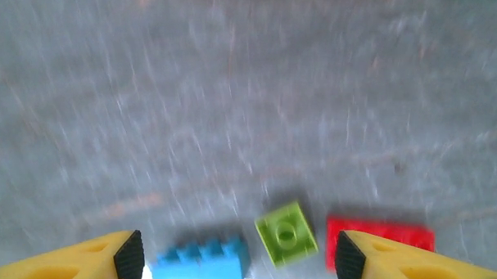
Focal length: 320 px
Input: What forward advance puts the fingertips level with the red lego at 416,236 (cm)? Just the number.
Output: 8
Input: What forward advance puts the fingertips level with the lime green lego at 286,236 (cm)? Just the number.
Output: 9
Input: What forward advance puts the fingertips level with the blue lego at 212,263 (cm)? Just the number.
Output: 8
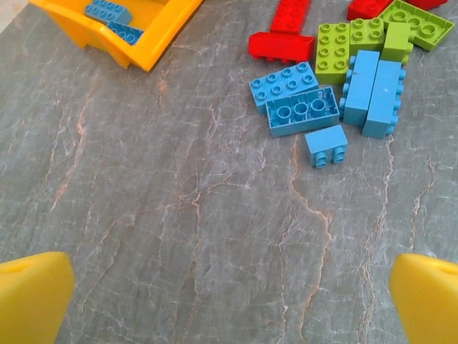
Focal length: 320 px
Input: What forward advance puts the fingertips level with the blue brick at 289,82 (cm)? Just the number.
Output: 25
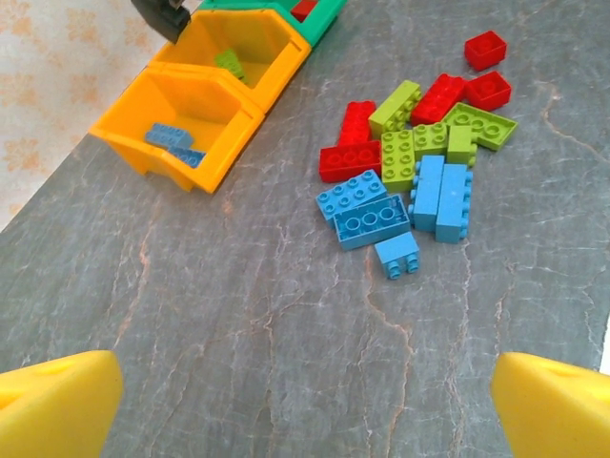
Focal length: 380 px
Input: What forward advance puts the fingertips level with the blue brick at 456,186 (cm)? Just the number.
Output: 24
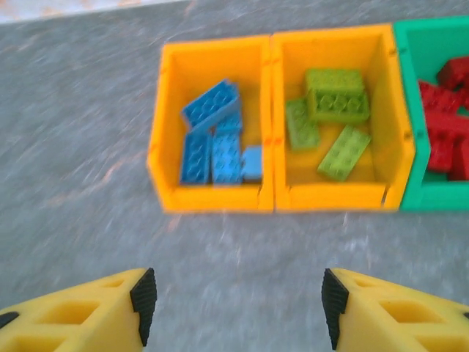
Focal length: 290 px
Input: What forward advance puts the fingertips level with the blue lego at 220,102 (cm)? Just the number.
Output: 26
